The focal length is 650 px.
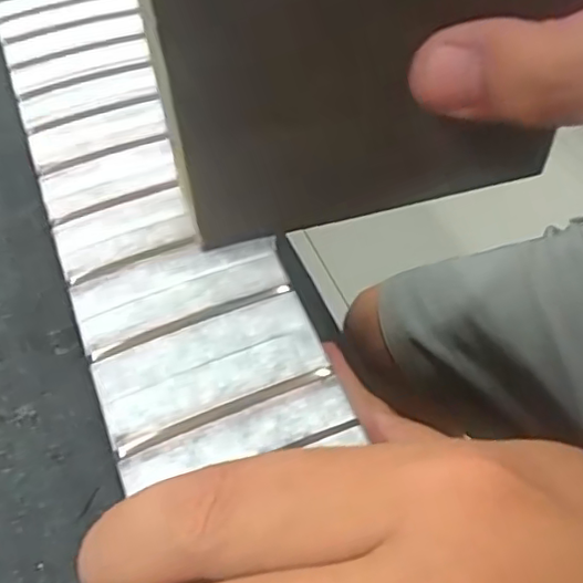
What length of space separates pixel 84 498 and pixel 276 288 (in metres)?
0.07

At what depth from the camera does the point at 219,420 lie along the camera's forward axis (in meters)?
0.14

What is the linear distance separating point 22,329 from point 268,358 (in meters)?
0.09

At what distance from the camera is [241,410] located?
0.14 m

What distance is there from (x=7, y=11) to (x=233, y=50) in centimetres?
22.7

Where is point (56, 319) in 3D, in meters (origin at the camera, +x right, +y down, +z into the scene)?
(-0.066, 0.010, 0.206)

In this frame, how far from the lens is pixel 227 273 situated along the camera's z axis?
0.17 meters

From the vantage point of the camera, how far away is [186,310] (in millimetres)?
159

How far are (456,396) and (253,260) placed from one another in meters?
0.33

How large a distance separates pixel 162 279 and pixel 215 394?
3.8cm

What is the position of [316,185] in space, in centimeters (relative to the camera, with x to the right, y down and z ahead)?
(0.8, -2.5, 16.5)

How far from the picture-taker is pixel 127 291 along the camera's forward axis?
166 mm

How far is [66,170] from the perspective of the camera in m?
0.20

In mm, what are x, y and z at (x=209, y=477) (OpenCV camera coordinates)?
(-12, 31, 105)

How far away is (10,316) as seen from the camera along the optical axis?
211 millimetres

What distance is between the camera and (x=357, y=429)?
0.427 ft

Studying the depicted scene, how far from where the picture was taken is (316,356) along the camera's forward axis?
5.69 inches
